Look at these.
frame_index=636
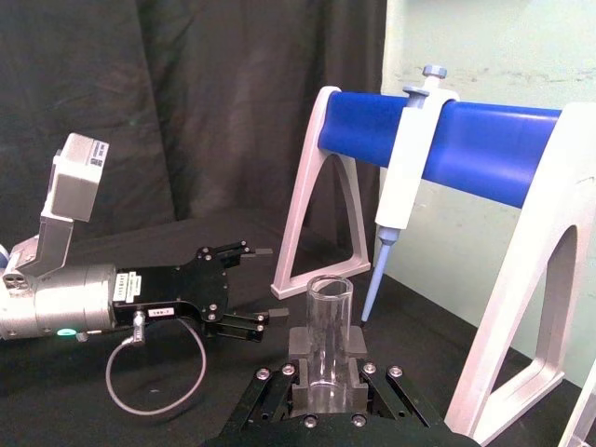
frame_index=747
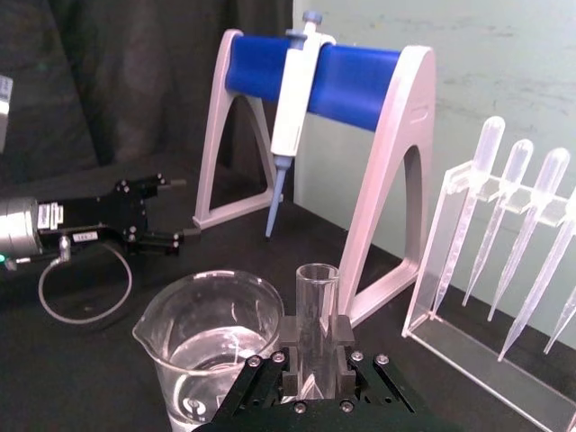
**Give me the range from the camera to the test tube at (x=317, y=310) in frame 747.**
~5.6 in

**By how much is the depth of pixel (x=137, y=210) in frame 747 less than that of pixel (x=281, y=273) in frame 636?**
5.5 in

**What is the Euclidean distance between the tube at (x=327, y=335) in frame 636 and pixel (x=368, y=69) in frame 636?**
~30.7 in

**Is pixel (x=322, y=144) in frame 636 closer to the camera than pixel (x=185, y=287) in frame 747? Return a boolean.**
false

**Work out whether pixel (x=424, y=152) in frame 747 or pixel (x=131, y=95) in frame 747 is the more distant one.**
pixel (x=131, y=95) in frame 747

